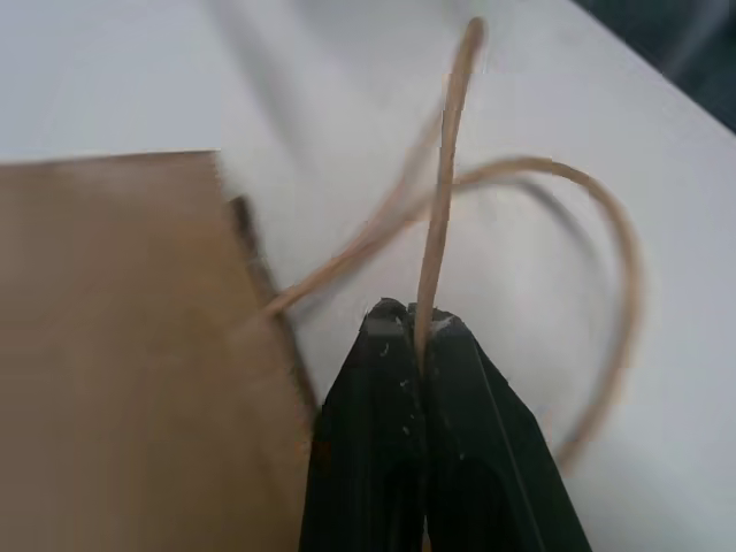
Work out which of the surface at [429, 326] and the surface at [574, 404] is closer to the camera.
Answer:
the surface at [429, 326]
Work out which of the surface at [581, 477] and the surface at [408, 382] is closer to the camera.
Answer:
the surface at [408, 382]
Work out which of the surface at [561, 429] and the surface at [390, 430] is closer to the camera.
Answer:
the surface at [390, 430]
the surface at [515, 445] further than 3 centimeters from cam
(Y/N)
Answer:
Y
How far is it from the surface at [408, 382] over to the surface at [561, 429]?
Answer:
5.6 centimeters
Estimate the distance that separates the surface at [515, 445] and the surface at [574, 404].
Answer:
5.2 centimeters
In the actual world, the surface at [390, 430] is how far from the surface at [429, 326]?
Answer:
2.4 centimeters
